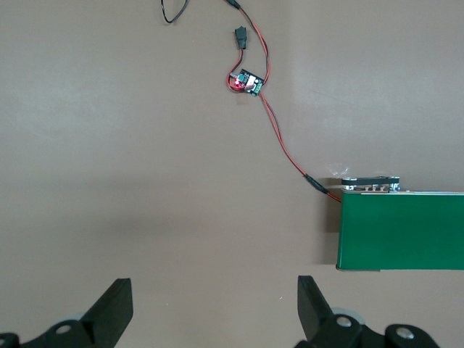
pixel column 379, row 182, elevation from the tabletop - 5.1 cm
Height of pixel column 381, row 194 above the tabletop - 6.9 cm
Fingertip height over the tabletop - 41.6 cm
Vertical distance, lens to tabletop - 57.0 cm
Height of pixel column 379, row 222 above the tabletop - 6.9 cm
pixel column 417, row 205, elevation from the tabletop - 7.0 cm
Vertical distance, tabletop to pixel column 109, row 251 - 0.0 cm
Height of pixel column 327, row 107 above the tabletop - 0.0 cm
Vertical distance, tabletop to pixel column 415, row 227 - 7.0 cm
